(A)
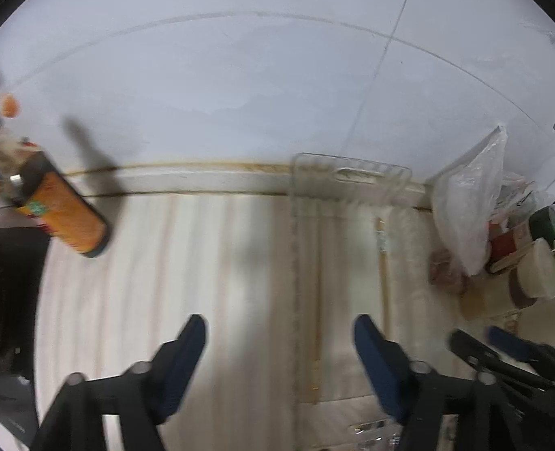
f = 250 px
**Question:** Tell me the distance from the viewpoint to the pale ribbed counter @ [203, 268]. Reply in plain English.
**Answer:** The estimated depth of the pale ribbed counter @ [203, 268] from the camera is 288 millimeters.

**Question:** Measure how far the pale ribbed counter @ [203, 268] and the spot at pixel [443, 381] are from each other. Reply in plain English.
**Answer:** The distance separating the pale ribbed counter @ [203, 268] and the spot at pixel [443, 381] is roughly 272 millimeters.

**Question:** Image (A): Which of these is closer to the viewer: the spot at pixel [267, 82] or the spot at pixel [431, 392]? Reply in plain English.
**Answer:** Depth-wise, of the spot at pixel [267, 82] and the spot at pixel [431, 392], the nearer is the spot at pixel [431, 392].

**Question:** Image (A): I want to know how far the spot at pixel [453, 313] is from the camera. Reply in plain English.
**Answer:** Seen from the camera, the spot at pixel [453, 313] lies at a depth of 284 millimeters.

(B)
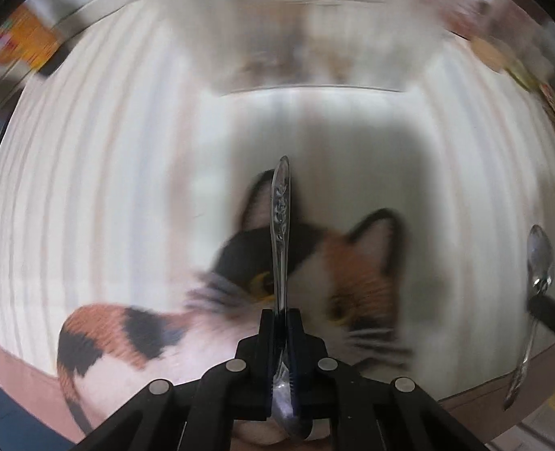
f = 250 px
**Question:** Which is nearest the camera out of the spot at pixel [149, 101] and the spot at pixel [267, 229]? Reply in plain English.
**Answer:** Between the spot at pixel [267, 229] and the spot at pixel [149, 101], the nearer to the camera turns out to be the spot at pixel [267, 229].

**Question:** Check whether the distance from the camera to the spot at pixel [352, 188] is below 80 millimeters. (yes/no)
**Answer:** no

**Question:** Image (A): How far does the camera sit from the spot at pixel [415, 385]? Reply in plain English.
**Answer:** The estimated depth of the spot at pixel [415, 385] from the camera is 62 millimeters.

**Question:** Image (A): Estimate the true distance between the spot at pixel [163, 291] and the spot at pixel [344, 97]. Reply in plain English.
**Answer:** Measured point to point, the spot at pixel [163, 291] and the spot at pixel [344, 97] are 290 millimeters apart.

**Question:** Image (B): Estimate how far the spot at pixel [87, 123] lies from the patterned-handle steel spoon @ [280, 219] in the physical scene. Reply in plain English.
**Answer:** From the patterned-handle steel spoon @ [280, 219] to the spot at pixel [87, 123] it is 194 millimeters.

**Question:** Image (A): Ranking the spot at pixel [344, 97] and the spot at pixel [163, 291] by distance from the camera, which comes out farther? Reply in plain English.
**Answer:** Seen from the camera, of the spot at pixel [344, 97] and the spot at pixel [163, 291] the further one is the spot at pixel [163, 291].

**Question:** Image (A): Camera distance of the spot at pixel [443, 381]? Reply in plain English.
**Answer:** The photo places the spot at pixel [443, 381] at a depth of 58 millimeters.

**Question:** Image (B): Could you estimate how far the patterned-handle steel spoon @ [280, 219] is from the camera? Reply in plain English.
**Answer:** From where the picture was taken, the patterned-handle steel spoon @ [280, 219] is about 131 millimeters away.

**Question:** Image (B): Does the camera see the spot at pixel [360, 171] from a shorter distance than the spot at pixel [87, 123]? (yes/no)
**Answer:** yes

